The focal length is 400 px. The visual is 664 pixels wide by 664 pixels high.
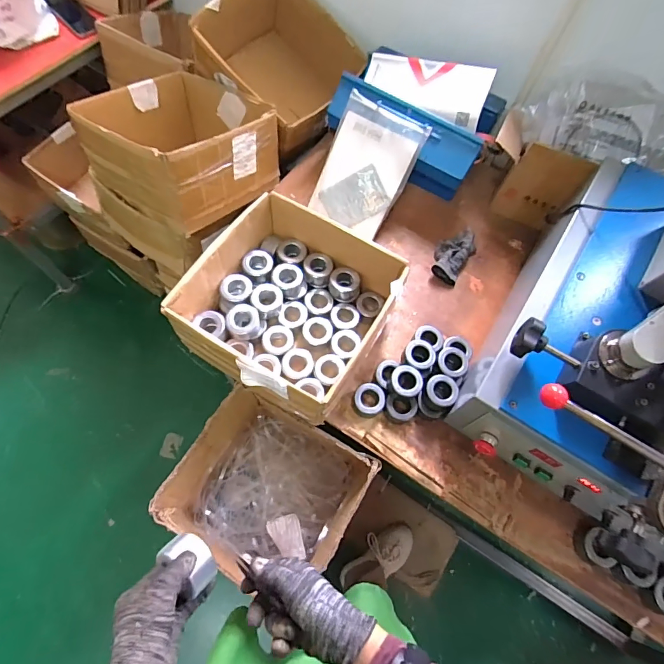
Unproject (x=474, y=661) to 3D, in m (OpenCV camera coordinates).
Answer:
(0.406, 0.939, 1.132)

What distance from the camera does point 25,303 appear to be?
150.2 cm

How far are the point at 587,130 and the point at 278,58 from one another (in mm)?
814

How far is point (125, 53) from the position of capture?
1112mm

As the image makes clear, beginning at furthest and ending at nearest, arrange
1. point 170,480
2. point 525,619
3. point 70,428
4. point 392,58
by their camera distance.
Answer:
point 70,428 > point 525,619 > point 392,58 > point 170,480

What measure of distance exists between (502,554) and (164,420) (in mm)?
1175

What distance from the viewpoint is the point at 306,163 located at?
1.015 metres

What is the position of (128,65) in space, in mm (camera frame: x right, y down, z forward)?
(-579, -756, 1130)

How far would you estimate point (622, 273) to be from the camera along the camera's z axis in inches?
27.23

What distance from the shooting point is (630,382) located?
22.04 inches

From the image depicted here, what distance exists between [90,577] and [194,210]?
3.745ft

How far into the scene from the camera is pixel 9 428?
134.9 centimetres

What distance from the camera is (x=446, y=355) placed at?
0.773 meters

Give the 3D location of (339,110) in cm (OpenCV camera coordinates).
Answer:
(1.6, -49.8, 89.3)

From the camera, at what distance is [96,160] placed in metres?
0.854

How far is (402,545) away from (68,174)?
153.2 cm

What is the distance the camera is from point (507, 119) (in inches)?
33.74

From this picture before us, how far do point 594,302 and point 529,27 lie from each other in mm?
578

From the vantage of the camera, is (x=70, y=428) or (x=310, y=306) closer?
(x=310, y=306)

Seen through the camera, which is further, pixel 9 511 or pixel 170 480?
pixel 9 511

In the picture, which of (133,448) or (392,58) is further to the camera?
(133,448)

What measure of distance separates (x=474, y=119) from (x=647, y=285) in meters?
0.474

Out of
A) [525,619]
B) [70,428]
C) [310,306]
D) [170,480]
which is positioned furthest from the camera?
[70,428]
